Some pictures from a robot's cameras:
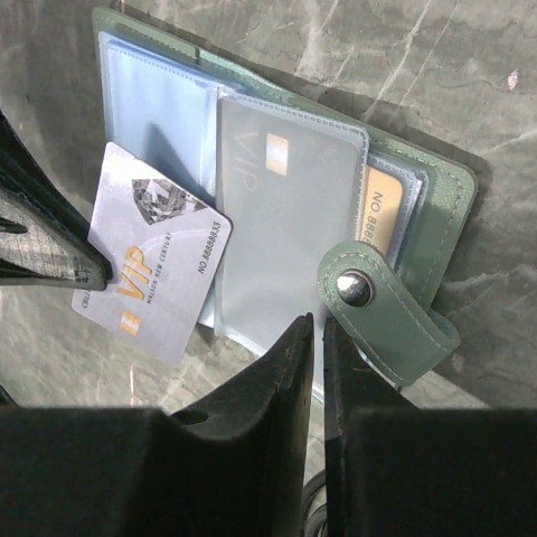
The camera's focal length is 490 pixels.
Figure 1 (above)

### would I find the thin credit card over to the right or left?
left

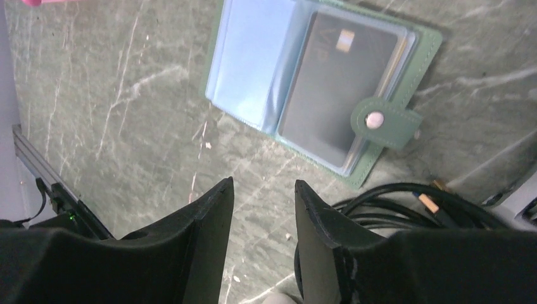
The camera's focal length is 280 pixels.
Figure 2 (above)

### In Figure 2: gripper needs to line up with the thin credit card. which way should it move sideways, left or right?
right

